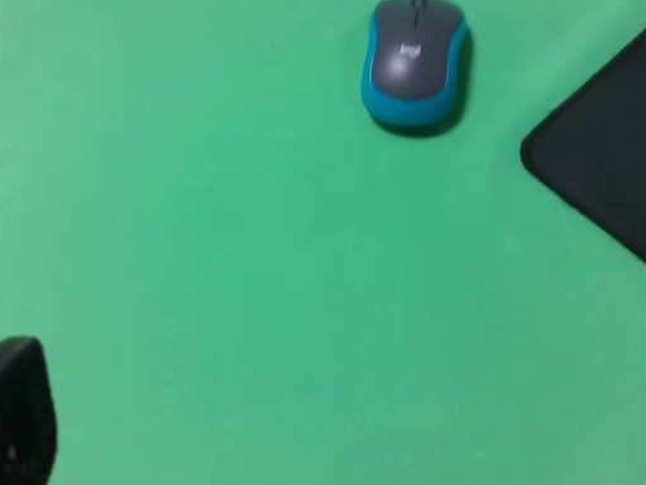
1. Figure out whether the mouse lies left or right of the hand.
right
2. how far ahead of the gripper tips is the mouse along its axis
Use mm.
337
